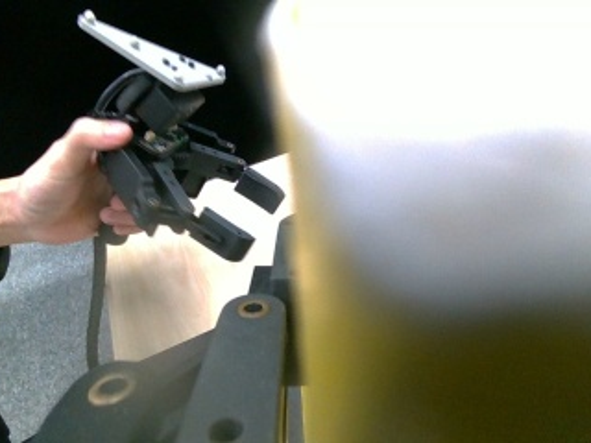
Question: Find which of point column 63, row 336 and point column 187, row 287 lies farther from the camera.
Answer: point column 63, row 336

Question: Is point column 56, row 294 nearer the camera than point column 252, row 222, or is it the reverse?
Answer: point column 252, row 222

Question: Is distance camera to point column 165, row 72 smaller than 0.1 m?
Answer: no

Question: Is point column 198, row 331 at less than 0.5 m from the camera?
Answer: yes

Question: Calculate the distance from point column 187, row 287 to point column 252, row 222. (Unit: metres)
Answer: 0.103

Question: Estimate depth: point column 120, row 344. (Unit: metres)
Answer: 0.335

